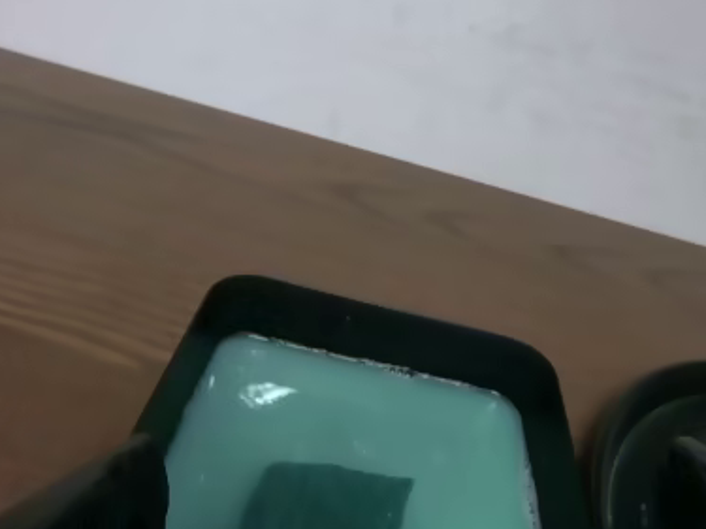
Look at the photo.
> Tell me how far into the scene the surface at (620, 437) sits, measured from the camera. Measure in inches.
The surface at (620, 437) sits about 13.3 inches away.
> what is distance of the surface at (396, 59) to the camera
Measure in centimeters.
It's roughly 55.6 centimeters from the lens.
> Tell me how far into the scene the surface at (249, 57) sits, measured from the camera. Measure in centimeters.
Approximately 57.2 centimeters.
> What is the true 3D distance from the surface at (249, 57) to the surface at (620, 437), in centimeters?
Roughly 44.8 centimeters.
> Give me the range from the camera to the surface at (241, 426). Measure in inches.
Close to 11.5 inches.
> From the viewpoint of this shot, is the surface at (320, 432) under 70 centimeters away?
yes
